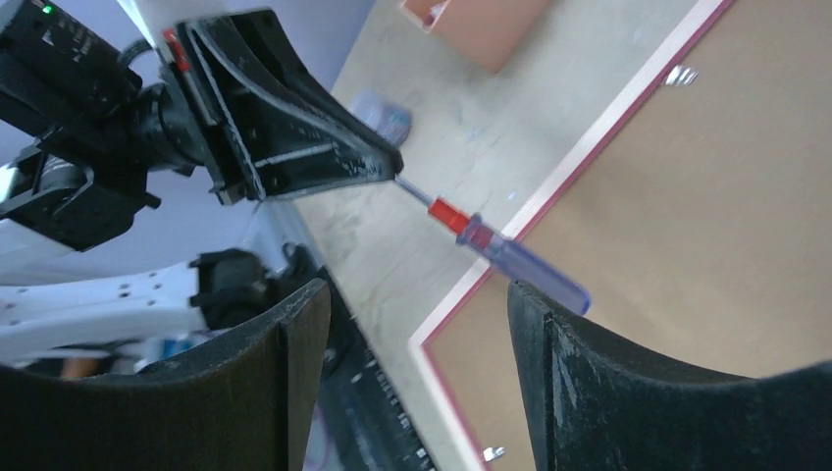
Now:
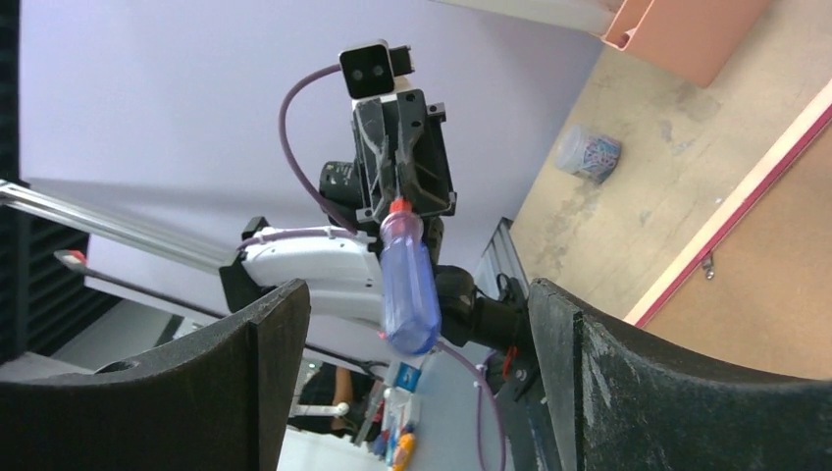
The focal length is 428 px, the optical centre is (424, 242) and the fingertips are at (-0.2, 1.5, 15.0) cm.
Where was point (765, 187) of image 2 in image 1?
[557, 196]
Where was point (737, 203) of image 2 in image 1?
[537, 206]
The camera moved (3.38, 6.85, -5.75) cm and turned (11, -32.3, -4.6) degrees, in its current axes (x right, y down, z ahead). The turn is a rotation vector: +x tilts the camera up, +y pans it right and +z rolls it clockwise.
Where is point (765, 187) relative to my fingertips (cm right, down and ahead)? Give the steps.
In image 1: (557, 196)
Lens distortion: small
Without the rotation = (557, 196) rotated by (-11, 32.3, 4.6) degrees = (928, 308)
Parallax in x = 928 - 765 = 163 px
Pixels from centre = 928 - 424 = 504 px
Depth = (focal length * move right - pixels from centre * move ahead) / parallax = (428 * 3.38 - 504 * (-5.75)) / 163 = (1446.64 - (-2898)) / 163 = 4344.64 / 163 = 26.7 cm
Right of the camera ~ 21.7 cm
Down from the camera ~ -3.5 cm
Offset = (right, down, depth) - fingertips = (21.7, -3.5, 26.7) - (-0.2, 1.5, 15.0) = (21.9, -5.0, 11.7) cm
Would the fingertips close on that exact spot? no
